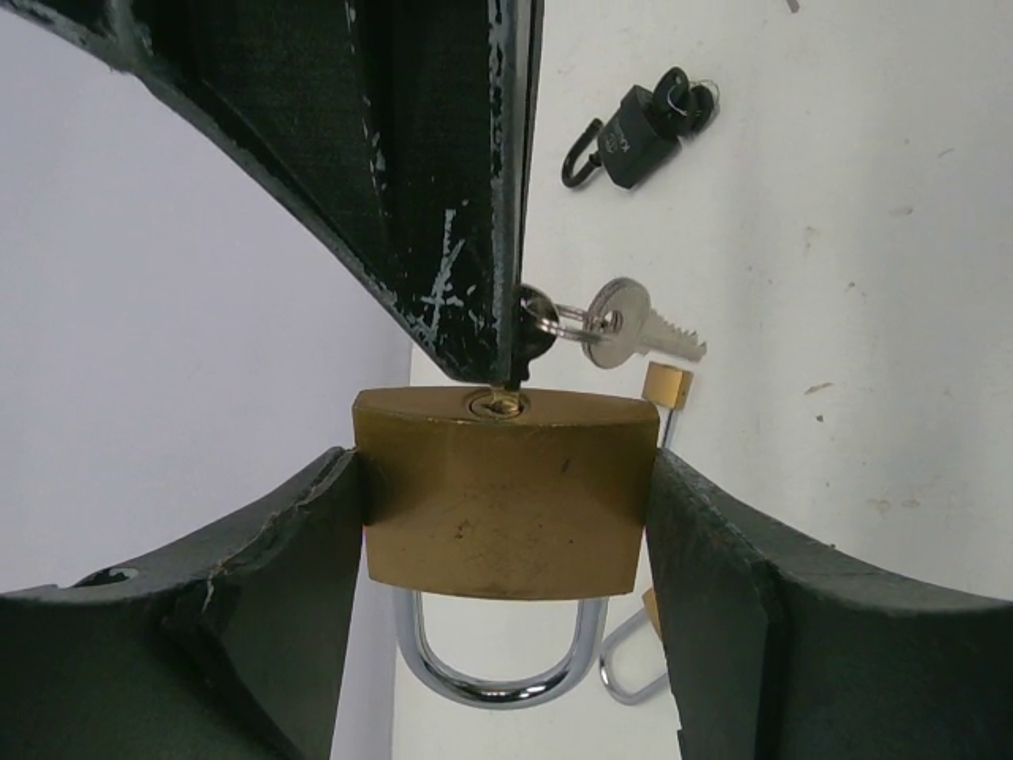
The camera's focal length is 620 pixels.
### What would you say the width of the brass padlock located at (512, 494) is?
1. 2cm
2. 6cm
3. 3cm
2

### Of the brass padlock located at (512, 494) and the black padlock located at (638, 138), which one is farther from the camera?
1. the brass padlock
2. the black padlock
2

